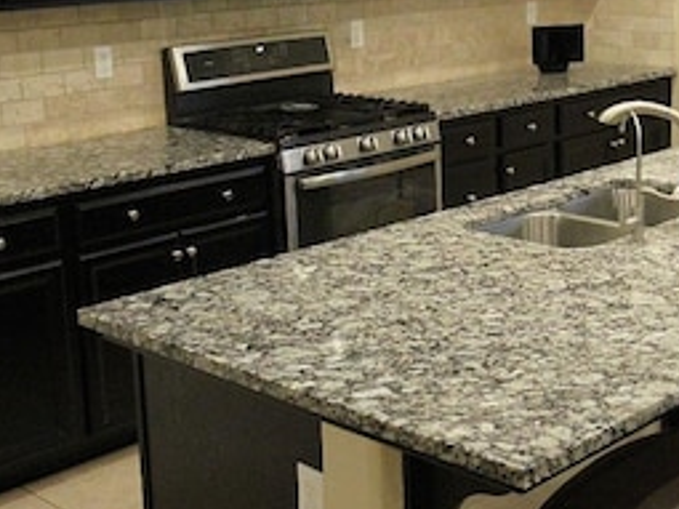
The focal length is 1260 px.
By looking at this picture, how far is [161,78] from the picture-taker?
4.66 m

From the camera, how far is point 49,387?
3.84m

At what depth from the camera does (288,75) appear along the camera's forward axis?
4.98 m

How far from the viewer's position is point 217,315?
2309 millimetres

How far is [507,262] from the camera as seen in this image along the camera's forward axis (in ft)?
8.37

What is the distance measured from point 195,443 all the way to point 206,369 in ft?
1.22

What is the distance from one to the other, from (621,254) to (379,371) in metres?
0.80

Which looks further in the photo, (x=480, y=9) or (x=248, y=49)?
(x=480, y=9)

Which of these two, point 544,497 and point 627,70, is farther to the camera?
point 627,70

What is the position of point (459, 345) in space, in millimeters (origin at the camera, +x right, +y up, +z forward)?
(198, -148, 2084)

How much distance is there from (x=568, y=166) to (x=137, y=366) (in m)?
3.24

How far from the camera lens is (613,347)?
2.02 m

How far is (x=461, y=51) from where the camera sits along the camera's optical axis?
18.9 feet

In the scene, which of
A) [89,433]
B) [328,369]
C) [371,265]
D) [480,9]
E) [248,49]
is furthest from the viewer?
[480,9]

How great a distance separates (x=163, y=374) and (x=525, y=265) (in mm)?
730

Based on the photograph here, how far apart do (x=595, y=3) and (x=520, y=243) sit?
378 centimetres

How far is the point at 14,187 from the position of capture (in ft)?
12.2

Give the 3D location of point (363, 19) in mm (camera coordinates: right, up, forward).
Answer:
(100, 994, 5321)

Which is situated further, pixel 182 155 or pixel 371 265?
pixel 182 155

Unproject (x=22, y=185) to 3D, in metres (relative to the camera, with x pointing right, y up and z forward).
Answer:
(-0.89, 0.20, 3.74)

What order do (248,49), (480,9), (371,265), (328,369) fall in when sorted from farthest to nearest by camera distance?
(480,9)
(248,49)
(371,265)
(328,369)

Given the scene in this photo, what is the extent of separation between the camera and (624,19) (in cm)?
601

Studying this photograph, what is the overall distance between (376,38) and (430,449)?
12.6 ft
